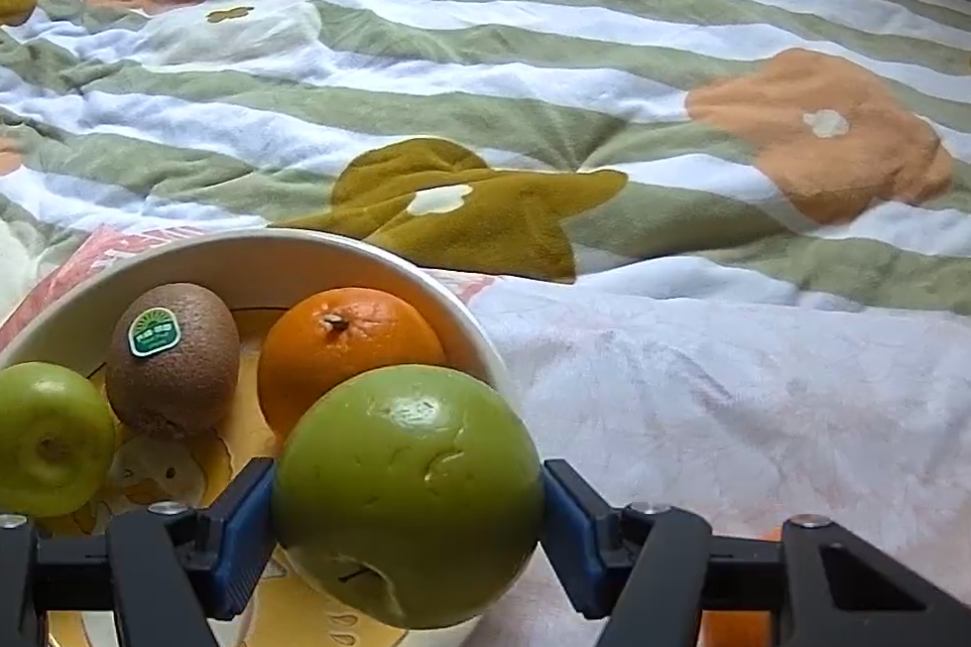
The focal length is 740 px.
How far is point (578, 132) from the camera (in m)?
0.683
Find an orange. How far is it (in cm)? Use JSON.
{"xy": [335, 335], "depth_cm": 22.3}
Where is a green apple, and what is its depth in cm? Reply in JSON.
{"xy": [44, 434], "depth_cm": 21.4}
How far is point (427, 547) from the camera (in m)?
0.113
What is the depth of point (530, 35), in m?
0.790
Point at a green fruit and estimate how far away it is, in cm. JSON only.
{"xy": [407, 483], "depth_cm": 11.3}
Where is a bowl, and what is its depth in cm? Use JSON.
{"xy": [292, 626], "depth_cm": 20.9}
